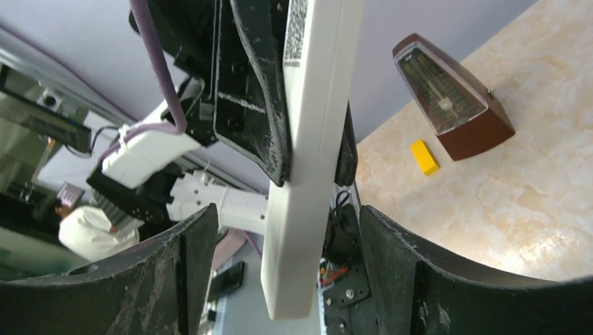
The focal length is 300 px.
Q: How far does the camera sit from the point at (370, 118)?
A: About 29.1 in.
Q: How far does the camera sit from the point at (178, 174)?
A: About 18.9 in.
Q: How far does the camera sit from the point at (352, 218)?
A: About 23.3 in.
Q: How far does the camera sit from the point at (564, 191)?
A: About 13.8 in.
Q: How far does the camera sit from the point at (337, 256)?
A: About 20.8 in.
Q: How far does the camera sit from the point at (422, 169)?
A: About 20.3 in.
